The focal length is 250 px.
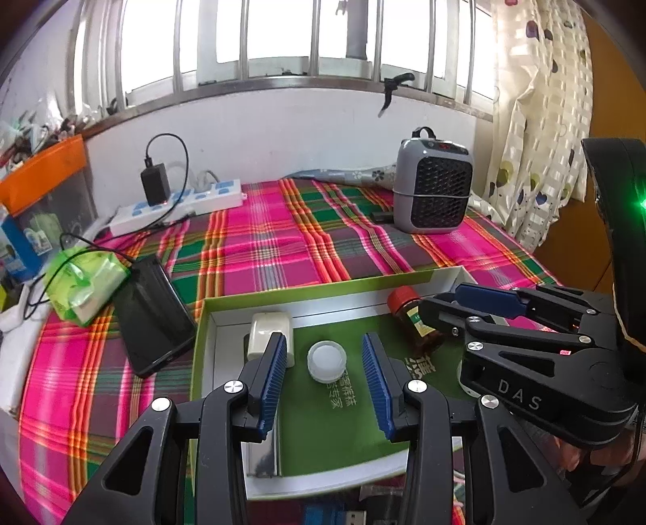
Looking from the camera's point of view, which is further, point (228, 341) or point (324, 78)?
point (324, 78)

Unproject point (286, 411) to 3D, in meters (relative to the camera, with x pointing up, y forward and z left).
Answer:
(-0.093, 0.150, 0.024)

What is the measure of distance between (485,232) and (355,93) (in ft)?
1.22

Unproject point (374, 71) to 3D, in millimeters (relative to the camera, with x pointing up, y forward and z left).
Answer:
(437, 395, -112)

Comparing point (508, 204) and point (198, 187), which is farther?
point (508, 204)

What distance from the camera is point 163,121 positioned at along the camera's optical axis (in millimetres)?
351

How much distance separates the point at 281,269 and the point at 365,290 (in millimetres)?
99

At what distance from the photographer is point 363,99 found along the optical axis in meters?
0.42

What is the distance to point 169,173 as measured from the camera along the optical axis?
1.386 feet

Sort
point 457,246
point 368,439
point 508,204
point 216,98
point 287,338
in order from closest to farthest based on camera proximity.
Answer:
point 368,439
point 287,338
point 457,246
point 216,98
point 508,204

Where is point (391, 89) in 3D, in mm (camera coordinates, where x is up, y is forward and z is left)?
(399, 412, -148)

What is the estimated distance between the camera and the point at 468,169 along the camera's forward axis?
26.9cm

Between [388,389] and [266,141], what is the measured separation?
19.60 inches

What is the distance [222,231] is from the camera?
1.055 feet

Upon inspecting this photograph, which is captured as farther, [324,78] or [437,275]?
[324,78]

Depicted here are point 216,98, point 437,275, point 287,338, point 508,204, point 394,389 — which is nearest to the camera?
point 394,389

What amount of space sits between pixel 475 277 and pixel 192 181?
1.749 feet

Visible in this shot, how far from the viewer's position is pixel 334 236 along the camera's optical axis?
0.31 metres

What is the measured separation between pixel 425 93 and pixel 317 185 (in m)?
0.35

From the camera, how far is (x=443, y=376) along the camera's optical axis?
169 mm

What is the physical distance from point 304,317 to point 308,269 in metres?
0.07

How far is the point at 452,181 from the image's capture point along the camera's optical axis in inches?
10.89

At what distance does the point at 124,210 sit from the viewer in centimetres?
34.6
